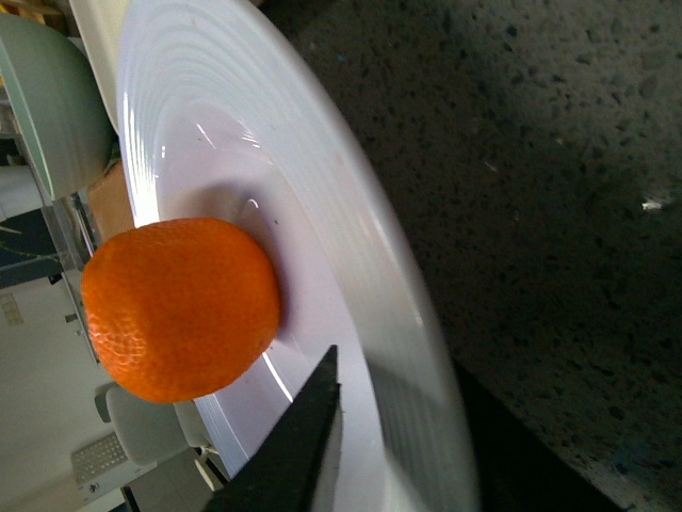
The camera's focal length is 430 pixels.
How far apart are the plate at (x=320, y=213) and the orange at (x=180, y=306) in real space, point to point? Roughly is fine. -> 8 cm
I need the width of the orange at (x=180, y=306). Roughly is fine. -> 6 cm
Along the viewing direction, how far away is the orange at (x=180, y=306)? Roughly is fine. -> 13 cm
